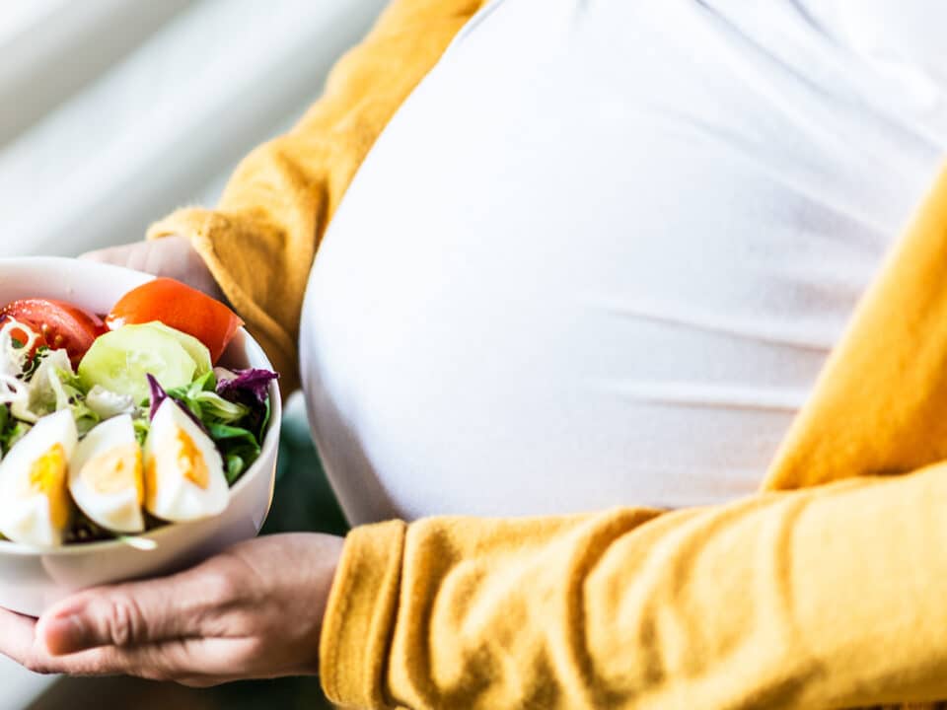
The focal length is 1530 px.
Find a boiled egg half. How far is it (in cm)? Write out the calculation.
Pixel: (182, 468)
Opposite edges: (165, 399), (195, 519)
Apparent size = √((195 − 165)² + (519 − 399)²) = 124 px
Physical size ≈ 4.8 cm
Distance = focal length × physical size ÷ apparent size = 1530 × 4.8 ÷ 124 = 59.2 cm
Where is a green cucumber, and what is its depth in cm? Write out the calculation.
Pixel: (138, 360)
Opposite edges: (79, 365), (208, 356)
Apparent size = √((208 − 79)² + (365 − 356)²) = 129 px
Physical size ≈ 5.4 cm
Distance = focal length × physical size ÷ apparent size = 1530 × 5.4 ÷ 129 = 64.0 cm
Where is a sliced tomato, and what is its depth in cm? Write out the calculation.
Pixel: (179, 313)
Opposite edges: (120, 299), (238, 327)
Apparent size = √((238 − 120)² + (327 − 299)²) = 121 px
Physical size ≈ 5.3 cm
Distance = focal length × physical size ÷ apparent size = 1530 × 5.3 ÷ 121 = 67.0 cm
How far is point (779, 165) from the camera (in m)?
0.674
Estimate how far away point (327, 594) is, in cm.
63.9
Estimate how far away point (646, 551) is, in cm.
62.6
